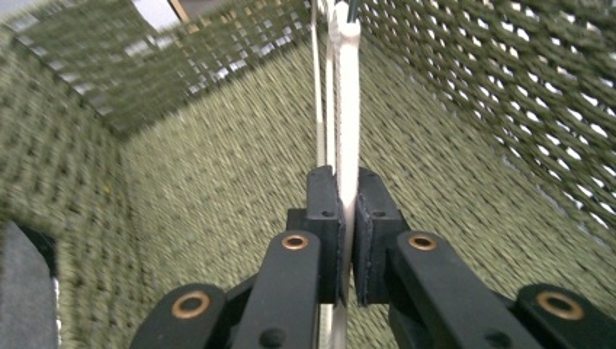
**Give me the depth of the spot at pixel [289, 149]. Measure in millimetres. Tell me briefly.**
The distance between the lens and the spot at pixel [289, 149] is 250 mm.

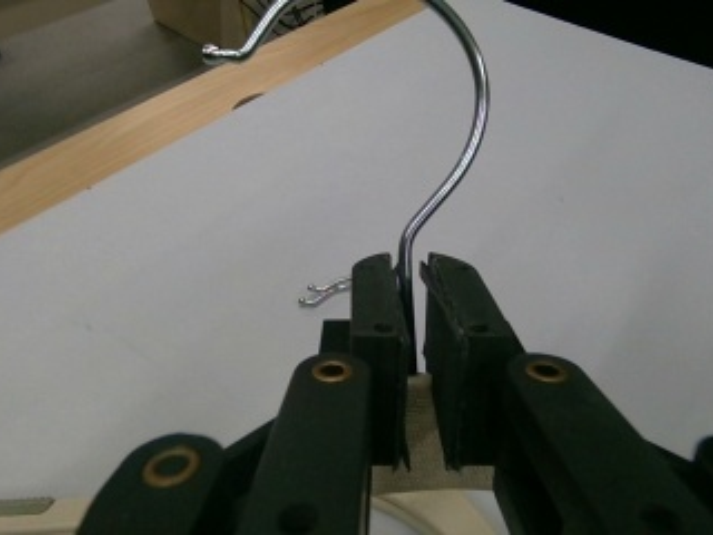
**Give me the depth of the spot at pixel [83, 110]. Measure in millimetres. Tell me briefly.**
The distance between the lens and the spot at pixel [83, 110] is 1442 mm.

